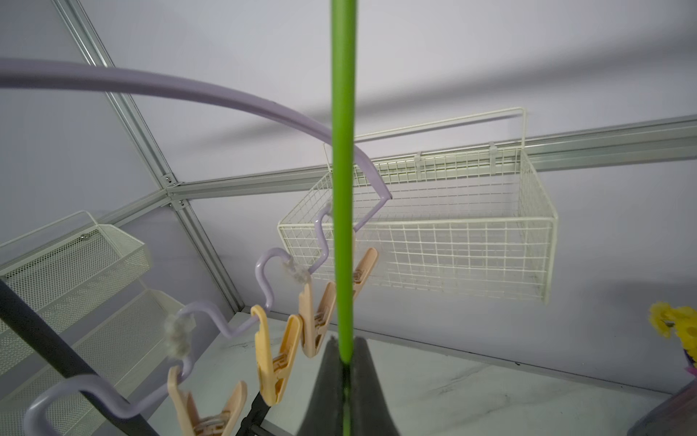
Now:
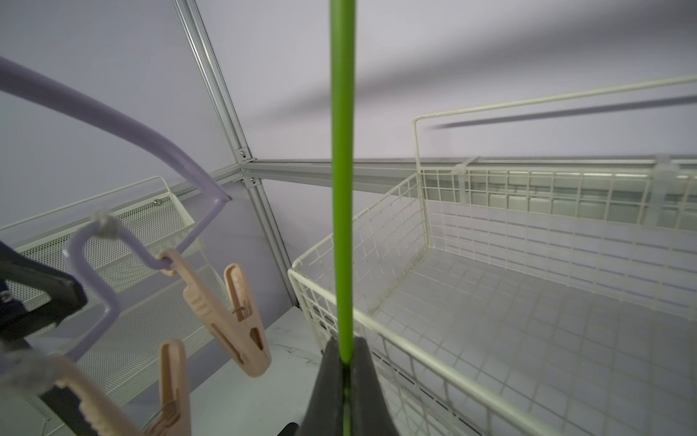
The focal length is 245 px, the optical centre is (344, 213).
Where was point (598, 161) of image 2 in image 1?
[400, 156]
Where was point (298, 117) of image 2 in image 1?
[231, 144]
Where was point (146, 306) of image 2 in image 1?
[84, 345]
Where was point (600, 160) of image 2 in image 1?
[400, 156]
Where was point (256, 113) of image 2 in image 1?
[183, 142]
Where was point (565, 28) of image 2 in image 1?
[377, 102]
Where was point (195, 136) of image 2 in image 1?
[115, 168]
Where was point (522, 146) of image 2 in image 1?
[373, 152]
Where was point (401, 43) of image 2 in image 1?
[305, 100]
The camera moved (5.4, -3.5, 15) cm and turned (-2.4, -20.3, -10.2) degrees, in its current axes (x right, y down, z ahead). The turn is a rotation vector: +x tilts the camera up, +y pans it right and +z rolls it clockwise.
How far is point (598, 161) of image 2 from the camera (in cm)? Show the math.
In image 1: (400, 156)
Lens distortion: small
Without the rotation = (400, 156) rotated by (2.4, 20.3, 10.2) degrees = (518, 156)
Parallax in x = 518 - 598 = -80 px
Pixels from centre = 518 - 344 = 174 px
Depth = (focal length * move right - pixels from centre * move ahead) / parallax = (245 * 5.4 - 174 * 15) / (-80) = (1323 - 2610) / (-80) = -1287 / (-80) = 16.1 cm
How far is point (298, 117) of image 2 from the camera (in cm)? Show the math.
In image 1: (231, 144)
Lens distortion: small, but non-square pixels can throw off triangulation
Depth by eye ~ 38.1 cm
